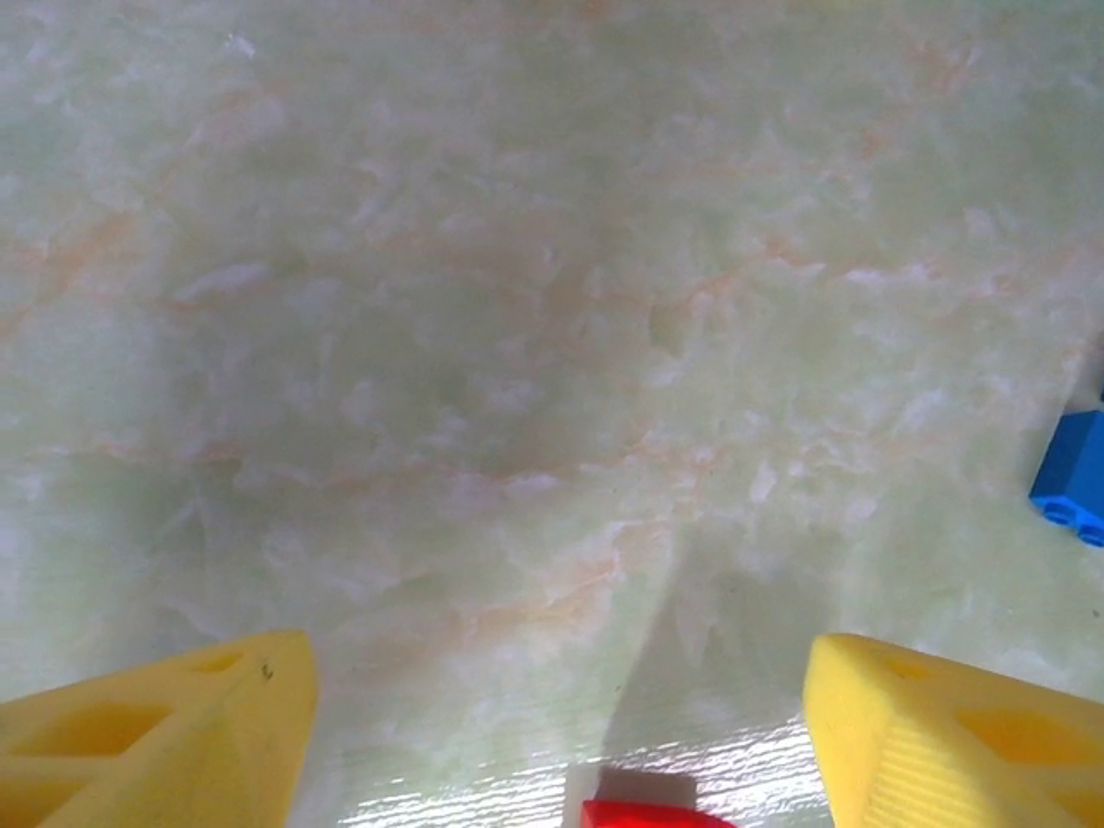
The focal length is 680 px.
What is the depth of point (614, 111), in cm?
25.7
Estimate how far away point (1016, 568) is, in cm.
25.1
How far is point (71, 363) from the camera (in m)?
0.215
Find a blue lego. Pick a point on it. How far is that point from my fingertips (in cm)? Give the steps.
Where the fingertips would meet: pixel (559, 625), depth ≈ 9.5 cm
Blue lego: pixel (1066, 490), depth ≈ 24.3 cm
Ahead = object depth - fingertip depth = 24.3 - 9.5 = 14.8 cm
Right of the fingertips ≈ 18.5 cm
Down from the fingertips ≈ -0.2 cm
Total distance = √(ahead² + right² + down²) = √(14.8² + 18.5² + (-0.2)²) = 23.7 cm
